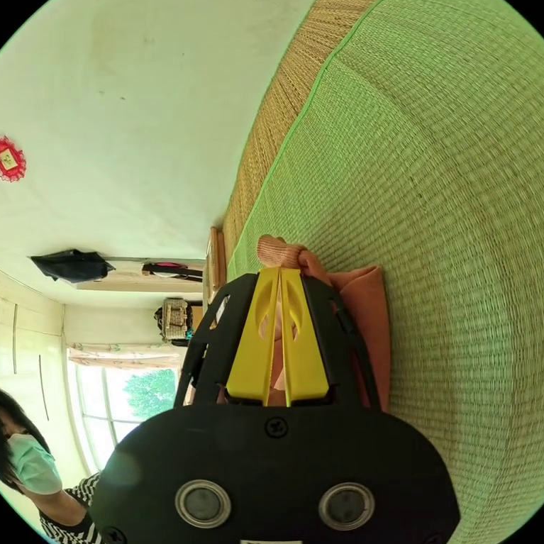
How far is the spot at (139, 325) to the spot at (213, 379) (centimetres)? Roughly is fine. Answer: 353 centimetres.
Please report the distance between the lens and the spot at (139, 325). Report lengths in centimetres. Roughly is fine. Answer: 275 centimetres.
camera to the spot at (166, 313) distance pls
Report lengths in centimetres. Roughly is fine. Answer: 230 centimetres.
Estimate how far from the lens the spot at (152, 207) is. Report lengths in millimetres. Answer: 797 millimetres.
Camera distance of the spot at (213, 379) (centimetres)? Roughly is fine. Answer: 6 centimetres.
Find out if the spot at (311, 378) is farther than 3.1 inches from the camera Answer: No.
